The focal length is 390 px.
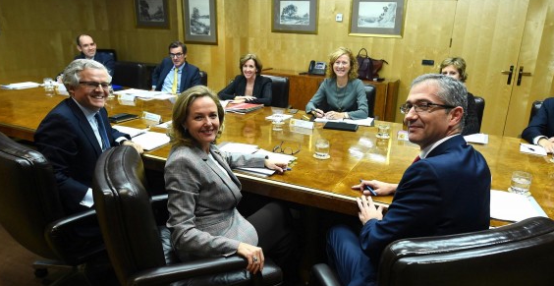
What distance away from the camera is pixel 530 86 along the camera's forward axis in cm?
467

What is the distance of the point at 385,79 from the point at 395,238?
14.3 feet

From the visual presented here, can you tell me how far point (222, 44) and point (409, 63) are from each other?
2.59m

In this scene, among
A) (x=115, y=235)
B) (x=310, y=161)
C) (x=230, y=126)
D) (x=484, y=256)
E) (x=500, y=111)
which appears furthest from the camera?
(x=500, y=111)

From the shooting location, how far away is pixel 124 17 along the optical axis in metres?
6.76

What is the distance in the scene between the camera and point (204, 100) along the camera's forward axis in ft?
5.34

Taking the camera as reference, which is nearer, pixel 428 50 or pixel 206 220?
pixel 206 220

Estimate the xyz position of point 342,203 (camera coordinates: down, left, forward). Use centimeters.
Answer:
(25, -27, 161)

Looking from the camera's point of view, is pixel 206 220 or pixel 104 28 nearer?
pixel 206 220

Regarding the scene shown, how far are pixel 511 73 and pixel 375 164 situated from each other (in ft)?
12.2

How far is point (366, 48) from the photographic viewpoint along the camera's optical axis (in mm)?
5363

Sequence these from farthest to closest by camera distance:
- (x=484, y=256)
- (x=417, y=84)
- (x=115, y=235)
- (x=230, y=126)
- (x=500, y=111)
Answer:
(x=500, y=111)
(x=230, y=126)
(x=417, y=84)
(x=115, y=235)
(x=484, y=256)

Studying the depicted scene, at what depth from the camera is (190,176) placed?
149cm

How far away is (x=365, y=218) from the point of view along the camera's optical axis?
1.49m

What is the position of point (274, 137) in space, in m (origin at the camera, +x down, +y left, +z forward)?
(-0.04, 0.01, 2.46)

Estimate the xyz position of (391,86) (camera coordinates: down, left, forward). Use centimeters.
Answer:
(-72, -148, 505)

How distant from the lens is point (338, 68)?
330 centimetres

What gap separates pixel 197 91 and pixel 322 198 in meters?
0.68

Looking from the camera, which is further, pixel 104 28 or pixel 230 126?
pixel 104 28

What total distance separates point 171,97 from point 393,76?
3.09 metres

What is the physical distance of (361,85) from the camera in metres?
3.37

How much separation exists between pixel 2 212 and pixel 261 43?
4.84 m

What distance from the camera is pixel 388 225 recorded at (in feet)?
4.07
